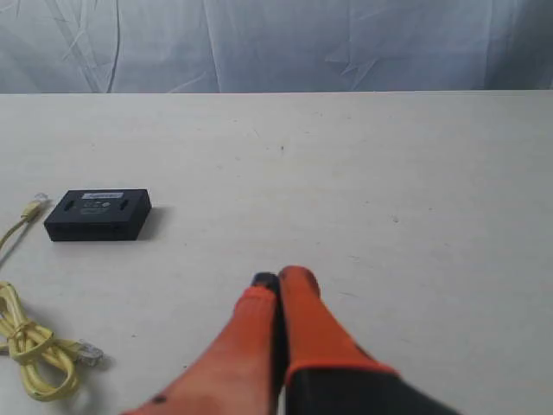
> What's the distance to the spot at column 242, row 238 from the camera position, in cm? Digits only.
40.6
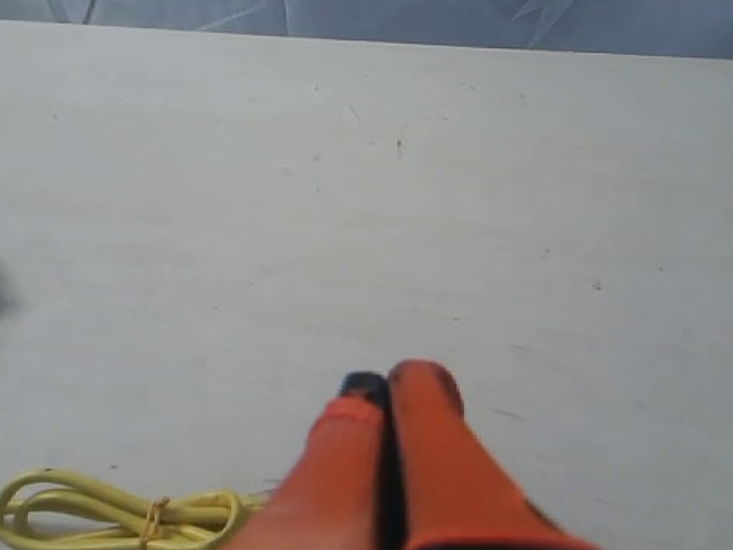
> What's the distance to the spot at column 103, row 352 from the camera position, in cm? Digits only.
38.0
